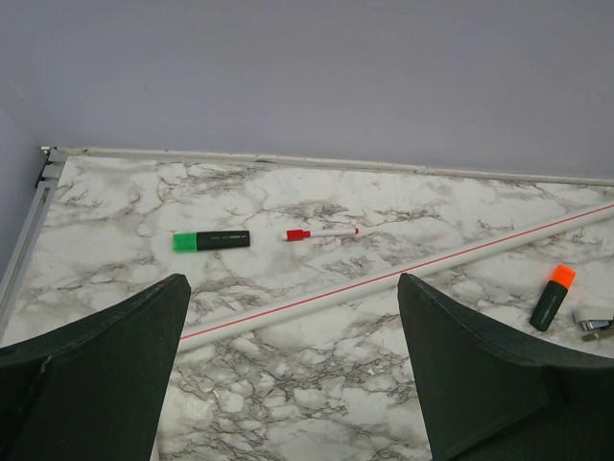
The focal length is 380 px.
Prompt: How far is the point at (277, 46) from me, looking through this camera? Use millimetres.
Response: Roughly 436 mm.

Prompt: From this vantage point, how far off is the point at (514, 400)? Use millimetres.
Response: 66 mm from the camera.

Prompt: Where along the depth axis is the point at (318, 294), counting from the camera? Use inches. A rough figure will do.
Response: Close to 20 in.

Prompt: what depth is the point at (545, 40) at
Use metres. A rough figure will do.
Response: Looks like 0.42 m.

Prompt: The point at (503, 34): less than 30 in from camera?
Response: Yes.

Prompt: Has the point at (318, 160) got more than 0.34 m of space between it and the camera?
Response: Yes.

